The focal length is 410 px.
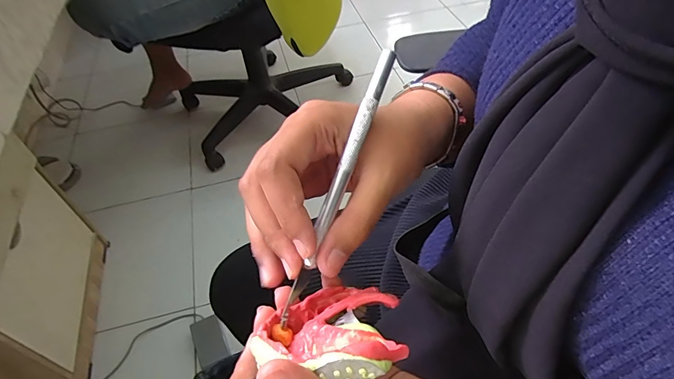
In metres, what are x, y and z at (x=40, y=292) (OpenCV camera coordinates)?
(-0.565, 0.197, 0.777)

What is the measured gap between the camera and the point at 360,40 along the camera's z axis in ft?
5.629

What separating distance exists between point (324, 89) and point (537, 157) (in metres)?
1.350

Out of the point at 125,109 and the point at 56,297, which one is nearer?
the point at 56,297

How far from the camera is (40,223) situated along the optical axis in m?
0.826

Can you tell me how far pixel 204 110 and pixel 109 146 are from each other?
331 millimetres

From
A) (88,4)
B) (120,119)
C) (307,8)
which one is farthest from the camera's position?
(120,119)

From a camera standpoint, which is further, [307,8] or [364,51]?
[364,51]

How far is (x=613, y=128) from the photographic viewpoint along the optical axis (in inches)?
5.22

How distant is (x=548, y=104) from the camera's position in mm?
156

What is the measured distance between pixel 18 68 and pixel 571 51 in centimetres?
43.1

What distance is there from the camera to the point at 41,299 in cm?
77.6

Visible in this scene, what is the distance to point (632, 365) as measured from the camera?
13.7cm

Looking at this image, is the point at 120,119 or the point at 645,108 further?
the point at 120,119

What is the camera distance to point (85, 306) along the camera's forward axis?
95.2 cm

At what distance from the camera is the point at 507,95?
0.175 metres

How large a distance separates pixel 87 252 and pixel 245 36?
664 mm

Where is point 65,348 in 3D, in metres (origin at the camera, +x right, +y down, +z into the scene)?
(-0.546, 0.320, 0.821)

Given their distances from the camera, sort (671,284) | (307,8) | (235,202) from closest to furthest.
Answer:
1. (671,284)
2. (307,8)
3. (235,202)

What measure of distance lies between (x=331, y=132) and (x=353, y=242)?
0.055 meters

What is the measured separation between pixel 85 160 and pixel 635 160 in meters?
1.487

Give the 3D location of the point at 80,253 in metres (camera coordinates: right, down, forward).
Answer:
(-0.598, 0.150, 0.951)

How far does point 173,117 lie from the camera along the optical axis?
57.51 inches
